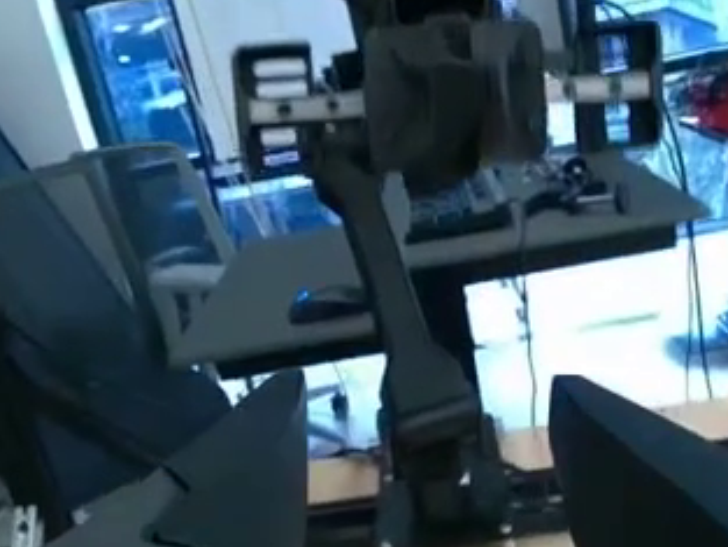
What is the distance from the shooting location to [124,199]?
2.106 metres

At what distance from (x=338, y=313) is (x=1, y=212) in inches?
48.28

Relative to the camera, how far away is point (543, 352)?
2.895 metres

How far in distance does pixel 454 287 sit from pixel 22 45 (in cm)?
295.8

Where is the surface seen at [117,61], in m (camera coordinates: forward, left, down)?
(3.510, 1.144, -0.983)

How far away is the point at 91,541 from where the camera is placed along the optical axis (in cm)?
6.1

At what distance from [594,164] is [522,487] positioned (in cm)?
70.5

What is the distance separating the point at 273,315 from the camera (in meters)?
1.182

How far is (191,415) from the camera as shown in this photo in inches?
75.02

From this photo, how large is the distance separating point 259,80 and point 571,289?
126.74 inches

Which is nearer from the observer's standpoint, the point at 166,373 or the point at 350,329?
the point at 350,329

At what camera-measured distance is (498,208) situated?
3.622 ft

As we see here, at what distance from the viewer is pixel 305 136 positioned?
1.075 ft

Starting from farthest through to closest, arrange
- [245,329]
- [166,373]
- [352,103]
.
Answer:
[166,373] > [245,329] > [352,103]

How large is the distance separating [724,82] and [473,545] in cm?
223.9

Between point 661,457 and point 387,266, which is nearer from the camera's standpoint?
point 661,457

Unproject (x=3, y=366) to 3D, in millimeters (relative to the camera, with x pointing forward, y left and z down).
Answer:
(643, 306, 79)

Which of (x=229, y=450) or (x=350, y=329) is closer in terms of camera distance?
(x=229, y=450)

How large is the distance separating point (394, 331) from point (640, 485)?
576 millimetres

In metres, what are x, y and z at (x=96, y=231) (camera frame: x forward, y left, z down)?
(2.121, 0.748, -0.117)

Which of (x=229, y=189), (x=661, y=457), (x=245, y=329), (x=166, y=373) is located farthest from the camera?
(x=229, y=189)

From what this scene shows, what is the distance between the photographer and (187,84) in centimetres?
325.4

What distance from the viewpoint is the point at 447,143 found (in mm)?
287
